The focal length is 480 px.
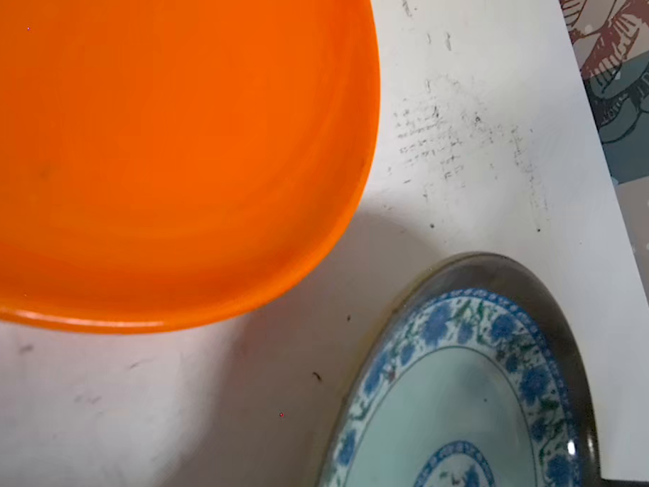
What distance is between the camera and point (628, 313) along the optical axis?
343 millimetres

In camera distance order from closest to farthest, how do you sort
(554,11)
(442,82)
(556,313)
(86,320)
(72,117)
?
(86,320) → (72,117) → (556,313) → (442,82) → (554,11)

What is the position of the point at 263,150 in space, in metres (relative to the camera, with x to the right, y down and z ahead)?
(-0.015, -0.020, 0.119)

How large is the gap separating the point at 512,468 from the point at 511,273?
6.7 centimetres

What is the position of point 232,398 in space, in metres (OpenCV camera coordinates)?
(-0.021, 0.032, 0.103)

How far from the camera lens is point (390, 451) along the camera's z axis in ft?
0.39

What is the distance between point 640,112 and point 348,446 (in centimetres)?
41.6

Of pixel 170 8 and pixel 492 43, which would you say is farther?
pixel 492 43

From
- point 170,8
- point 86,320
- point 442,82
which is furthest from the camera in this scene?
point 442,82

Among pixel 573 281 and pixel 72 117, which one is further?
pixel 573 281

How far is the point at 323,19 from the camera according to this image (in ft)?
0.46

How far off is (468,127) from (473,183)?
0.03 m

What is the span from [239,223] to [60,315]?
50 mm

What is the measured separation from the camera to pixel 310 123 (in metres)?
0.13

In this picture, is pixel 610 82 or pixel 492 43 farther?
pixel 610 82

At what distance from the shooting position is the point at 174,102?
0.10 m

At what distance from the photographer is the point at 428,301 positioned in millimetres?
125

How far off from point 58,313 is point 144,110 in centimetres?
4.9

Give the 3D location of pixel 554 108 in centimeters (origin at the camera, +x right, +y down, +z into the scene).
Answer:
(13.7, -7.4, 31.5)

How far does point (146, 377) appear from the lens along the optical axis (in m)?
0.09

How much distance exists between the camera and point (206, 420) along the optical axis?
0.10m

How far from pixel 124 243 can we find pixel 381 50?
0.13 metres

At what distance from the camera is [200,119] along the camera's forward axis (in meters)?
0.11
